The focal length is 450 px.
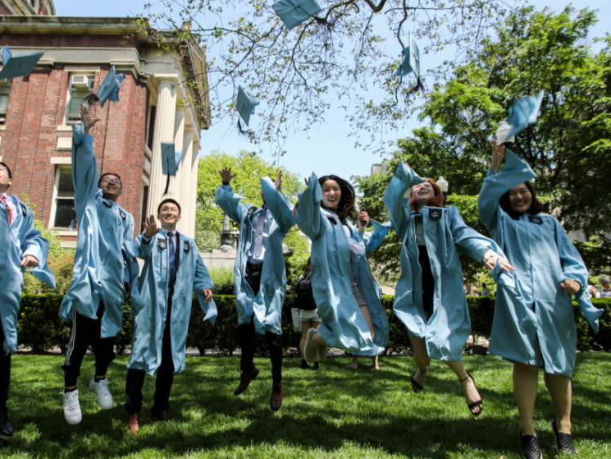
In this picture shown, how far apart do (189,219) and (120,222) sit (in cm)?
1996

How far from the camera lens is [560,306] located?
344 cm

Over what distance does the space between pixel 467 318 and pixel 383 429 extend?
118 centimetres

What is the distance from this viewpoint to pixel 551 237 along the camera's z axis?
3619 millimetres

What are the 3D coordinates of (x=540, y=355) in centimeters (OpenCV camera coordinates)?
(164, 88, 338)

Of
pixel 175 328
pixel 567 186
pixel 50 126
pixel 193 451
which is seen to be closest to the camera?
pixel 193 451

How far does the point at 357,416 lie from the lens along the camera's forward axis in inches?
170

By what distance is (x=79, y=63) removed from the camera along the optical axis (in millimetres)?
18786

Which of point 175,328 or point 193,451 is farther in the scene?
point 175,328

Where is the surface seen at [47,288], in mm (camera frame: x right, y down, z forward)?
(-8564, 1963, 14244)

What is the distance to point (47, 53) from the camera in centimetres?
1864

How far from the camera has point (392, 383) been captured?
6.10 m

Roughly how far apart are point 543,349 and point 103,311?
11.6 ft

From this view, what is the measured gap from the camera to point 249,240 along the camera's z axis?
4.78m

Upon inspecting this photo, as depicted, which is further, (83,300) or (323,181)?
(323,181)

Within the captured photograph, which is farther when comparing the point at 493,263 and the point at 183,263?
the point at 183,263

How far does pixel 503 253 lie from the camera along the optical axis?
361cm

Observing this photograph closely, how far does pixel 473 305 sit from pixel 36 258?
9.86 metres

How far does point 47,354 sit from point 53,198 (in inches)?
448

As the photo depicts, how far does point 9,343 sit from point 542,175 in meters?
14.6

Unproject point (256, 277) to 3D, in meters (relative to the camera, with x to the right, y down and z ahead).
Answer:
(-0.52, 0.49, 4.63)

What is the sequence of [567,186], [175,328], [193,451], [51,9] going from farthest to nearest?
[51,9] > [567,186] > [175,328] > [193,451]
